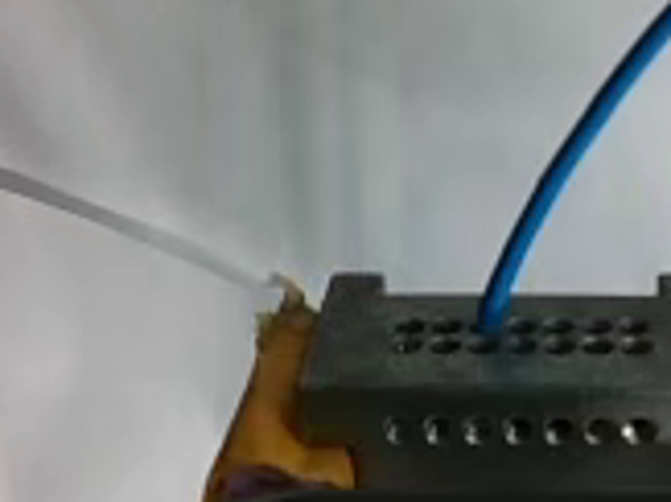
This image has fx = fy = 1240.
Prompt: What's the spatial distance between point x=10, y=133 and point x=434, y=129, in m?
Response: Around 0.187 meters, point to point.

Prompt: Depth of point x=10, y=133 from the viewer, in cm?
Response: 48.3 centimeters, roughly.

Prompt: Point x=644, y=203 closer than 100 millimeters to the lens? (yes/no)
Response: no

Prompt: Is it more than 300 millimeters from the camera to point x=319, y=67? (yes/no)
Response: yes

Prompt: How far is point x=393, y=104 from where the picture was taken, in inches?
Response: I'd say 14.9 inches.

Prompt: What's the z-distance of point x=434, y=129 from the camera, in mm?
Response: Its depth is about 372 millimeters.

